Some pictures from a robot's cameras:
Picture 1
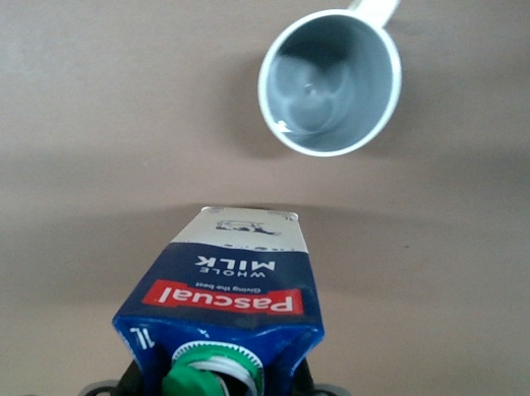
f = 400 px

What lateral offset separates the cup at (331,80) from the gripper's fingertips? 7.8 cm to the right
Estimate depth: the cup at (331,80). 31.7 cm
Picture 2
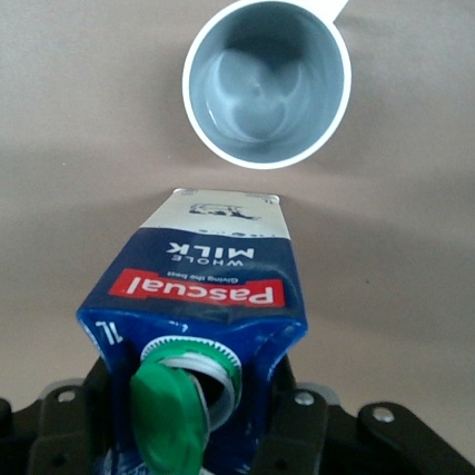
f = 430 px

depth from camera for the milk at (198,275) 15.0 cm
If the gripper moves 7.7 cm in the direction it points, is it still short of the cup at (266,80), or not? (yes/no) Yes
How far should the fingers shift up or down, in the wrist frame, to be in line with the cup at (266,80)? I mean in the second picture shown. 14.1 cm up
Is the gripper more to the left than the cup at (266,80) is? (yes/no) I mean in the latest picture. Yes
